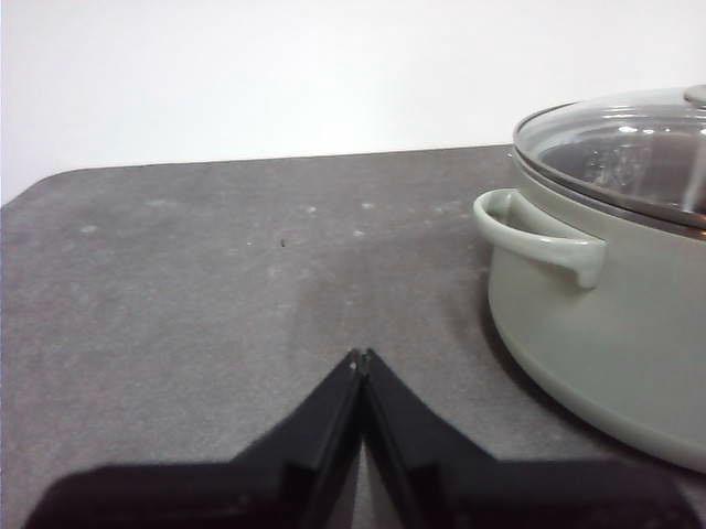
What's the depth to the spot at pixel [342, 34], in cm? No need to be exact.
around 68 centimetres
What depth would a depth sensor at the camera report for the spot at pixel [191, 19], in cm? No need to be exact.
around 66 centimetres
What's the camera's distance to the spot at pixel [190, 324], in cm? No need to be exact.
around 39 centimetres
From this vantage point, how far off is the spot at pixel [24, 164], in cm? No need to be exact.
around 72 centimetres
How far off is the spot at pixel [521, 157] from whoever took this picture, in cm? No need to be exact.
around 28 centimetres
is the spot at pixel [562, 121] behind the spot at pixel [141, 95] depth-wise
no
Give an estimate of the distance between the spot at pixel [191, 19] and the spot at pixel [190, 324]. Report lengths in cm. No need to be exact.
around 47 centimetres
